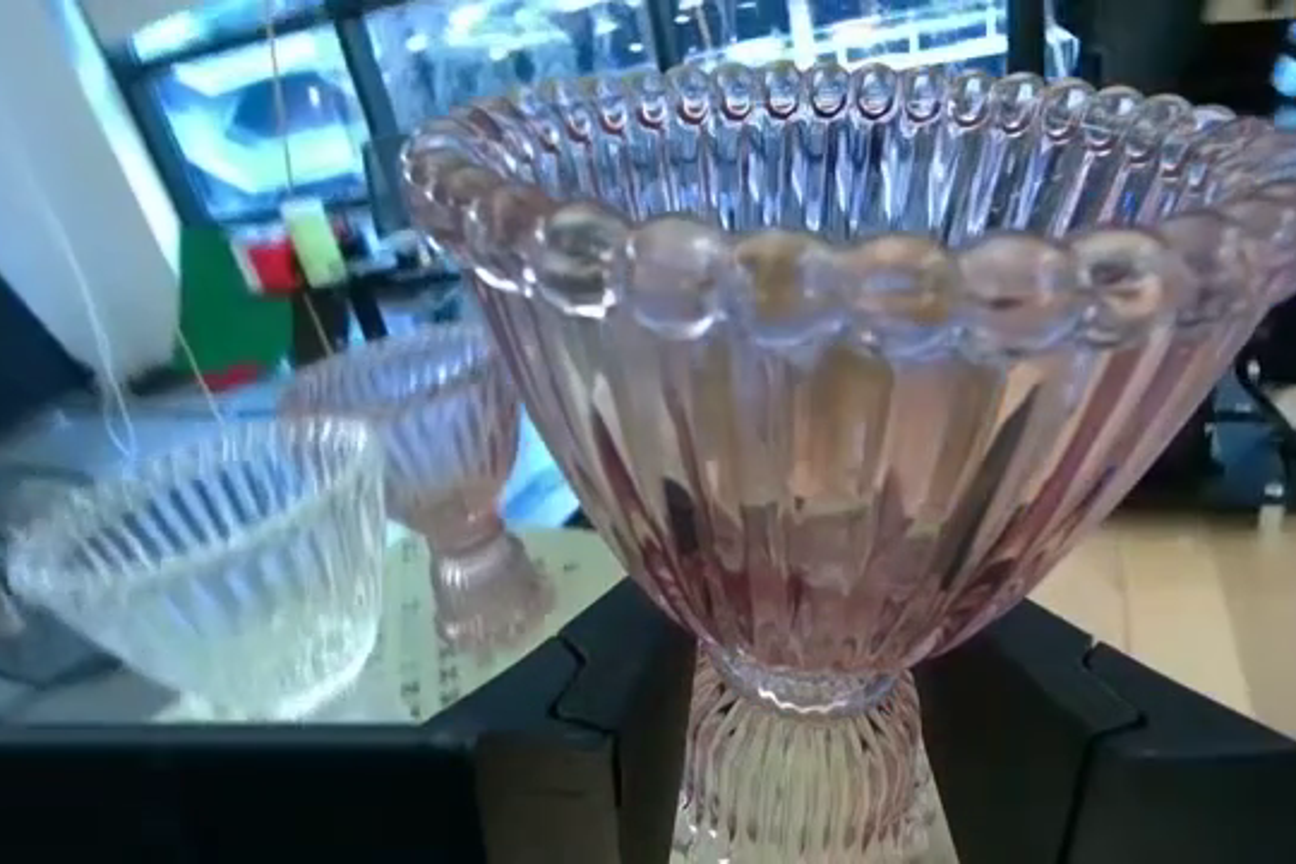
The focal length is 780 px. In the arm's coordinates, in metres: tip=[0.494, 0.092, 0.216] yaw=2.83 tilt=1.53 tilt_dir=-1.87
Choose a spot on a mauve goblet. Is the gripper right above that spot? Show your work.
Mauve goblet: at (879, 291)
Going straight down, the gripper lands: below the picture
Error right in the picture: about 0.007 m
Error up in the picture: about -0.045 m, after correcting for the viewing angle (in raw pixels, the point is above the landing spot)
Picture right, in the arm's axes = (cos(yaw), sin(yaw)) = (cos(2.83), sin(2.83)) = (-0.952, 0.307)
Picture up, in the arm's axes = (-sin(yaw), cos(yaw)) = (-0.307, -0.952)
Move = error right * picture right + error up * picture up = 0.007 * (-0.952, 0.307) + (-0.045) * (-0.307, -0.952) = (0.007, 0.045) m
Target = tip + move = (0.494, 0.092) + (0.007, 0.045) = (0.501, 0.137) m
Length of the move = sqrt(0.007^2 + 0.045^2) = 0.046 m
Lined up (within 0.02 m)? 0.046 >= 0.02, so no
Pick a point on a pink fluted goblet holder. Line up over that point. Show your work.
Pink fluted goblet holder: at (421, 382)
Going straight down, the gripper lands: below the picture
Error right in the picture: about -0.093 m
Error up in the picture: about 0.107 m
Picture right, in the arm's axes = (cos(yaw), sin(yaw)) = (cos(2.83), sin(2.83)) = (-0.952, 0.307)
Picture up, in the arm's axes = (-sin(yaw), cos(yaw)) = (-0.307, -0.952)
Move = error right * picture right + error up * picture up = -0.093 * (-0.952, 0.307) + 0.107 * (-0.307, -0.952) = (0.056, -0.130) m
Target = tip + move = (0.494, 0.092) + (0.056, -0.130) = (0.550, -0.038) m
Length of the move = sqrt(0.056^2 + (-0.130)^2) = 0.142 m
Lined up before moving (within 0.02 m)? 0.142 >= 0.02, so no
